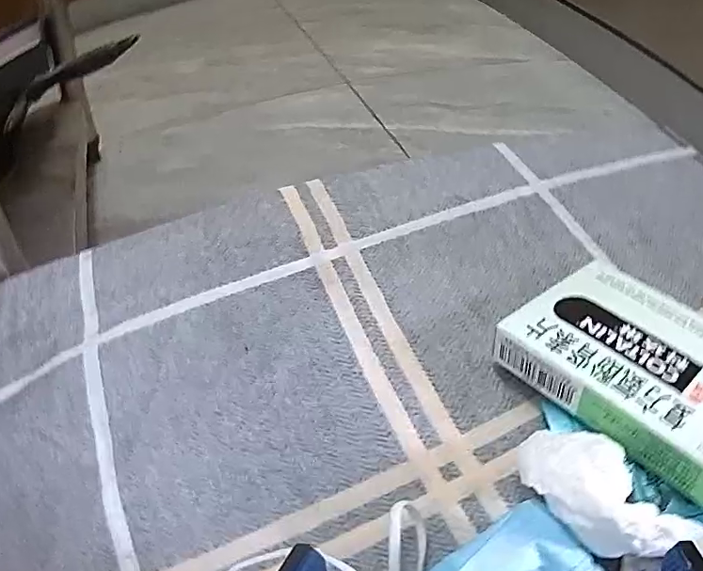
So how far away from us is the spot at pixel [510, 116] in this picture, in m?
Approximately 0.84 m.
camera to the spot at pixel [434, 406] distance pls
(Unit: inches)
Looks like 9 in.
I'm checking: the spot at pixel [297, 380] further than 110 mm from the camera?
Yes.
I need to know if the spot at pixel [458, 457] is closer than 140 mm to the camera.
No.
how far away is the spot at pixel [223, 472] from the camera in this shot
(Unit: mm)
That's 203 mm.
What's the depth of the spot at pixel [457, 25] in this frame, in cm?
Around 113 cm.
